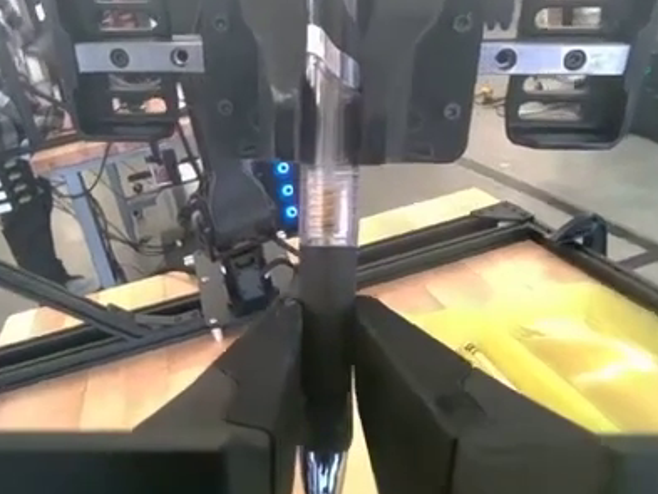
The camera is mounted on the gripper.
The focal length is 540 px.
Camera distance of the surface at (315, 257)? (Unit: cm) 10.0 centimetres, roughly.
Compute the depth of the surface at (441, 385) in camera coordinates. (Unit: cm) Approximately 7.1 centimetres.
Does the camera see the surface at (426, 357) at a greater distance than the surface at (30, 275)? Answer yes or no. No.
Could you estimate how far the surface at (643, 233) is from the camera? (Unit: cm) It's about 248.6 centimetres away.
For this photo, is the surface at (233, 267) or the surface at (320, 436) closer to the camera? The surface at (320, 436) sits closer.
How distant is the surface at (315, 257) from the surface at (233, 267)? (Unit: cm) Just about 53.3 centimetres.
